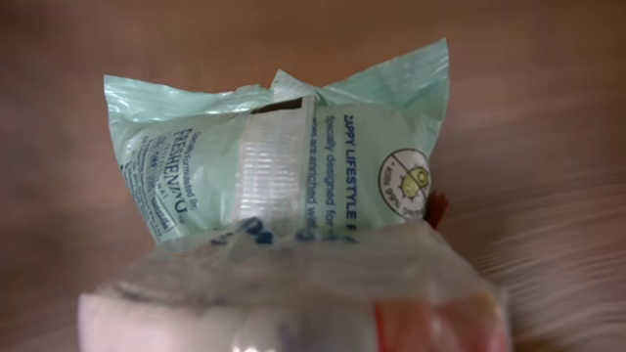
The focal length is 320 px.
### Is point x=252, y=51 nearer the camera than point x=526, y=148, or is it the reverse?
point x=252, y=51

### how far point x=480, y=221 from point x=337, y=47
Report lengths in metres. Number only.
0.229

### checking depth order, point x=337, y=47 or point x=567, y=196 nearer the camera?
point x=337, y=47

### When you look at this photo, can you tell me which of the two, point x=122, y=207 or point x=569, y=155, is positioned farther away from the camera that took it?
point x=569, y=155

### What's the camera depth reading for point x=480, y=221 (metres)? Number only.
0.331

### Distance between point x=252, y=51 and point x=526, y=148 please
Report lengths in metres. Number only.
0.301

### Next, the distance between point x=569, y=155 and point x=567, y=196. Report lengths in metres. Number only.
0.045

